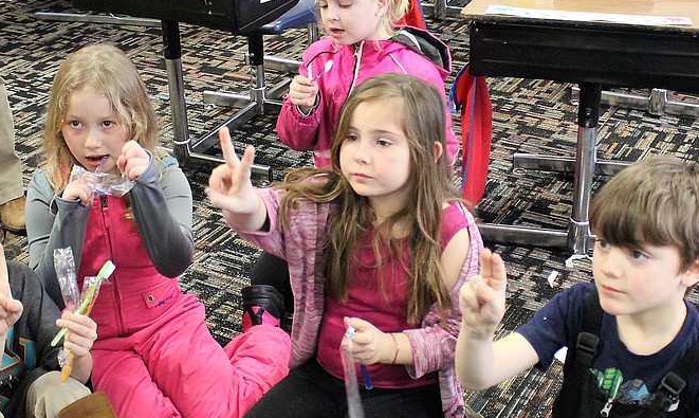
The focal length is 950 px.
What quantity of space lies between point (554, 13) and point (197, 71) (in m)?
2.14

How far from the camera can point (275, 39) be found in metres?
4.78

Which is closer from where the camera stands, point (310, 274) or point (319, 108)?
point (310, 274)

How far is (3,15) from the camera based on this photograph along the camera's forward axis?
16.5ft

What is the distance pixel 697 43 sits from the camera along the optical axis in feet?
8.06

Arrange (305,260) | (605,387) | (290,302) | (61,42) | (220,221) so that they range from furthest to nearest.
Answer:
(61,42), (220,221), (290,302), (305,260), (605,387)

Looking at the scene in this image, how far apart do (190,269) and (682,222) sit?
5.38 feet

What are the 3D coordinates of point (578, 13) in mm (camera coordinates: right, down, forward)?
(616, -523, 2569)

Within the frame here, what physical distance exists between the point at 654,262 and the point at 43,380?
1099 millimetres

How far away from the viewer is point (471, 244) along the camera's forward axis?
175 cm

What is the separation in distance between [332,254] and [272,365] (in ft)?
1.43

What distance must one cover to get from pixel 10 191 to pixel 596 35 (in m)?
1.82

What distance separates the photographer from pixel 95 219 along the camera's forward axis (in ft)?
6.46

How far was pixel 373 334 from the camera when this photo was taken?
164cm

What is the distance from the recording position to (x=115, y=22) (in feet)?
16.0

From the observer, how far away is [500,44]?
2601 mm

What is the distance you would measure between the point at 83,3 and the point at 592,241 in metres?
1.79

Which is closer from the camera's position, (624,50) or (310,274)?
(310,274)

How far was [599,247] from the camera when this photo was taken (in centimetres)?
146

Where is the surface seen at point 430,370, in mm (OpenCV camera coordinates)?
(151, 300, 1753)

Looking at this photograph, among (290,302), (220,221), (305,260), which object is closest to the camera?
(305,260)

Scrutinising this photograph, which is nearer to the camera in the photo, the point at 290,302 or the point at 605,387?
the point at 605,387

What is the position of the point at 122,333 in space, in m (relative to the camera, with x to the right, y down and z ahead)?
(-0.48, 0.26, 2.04)
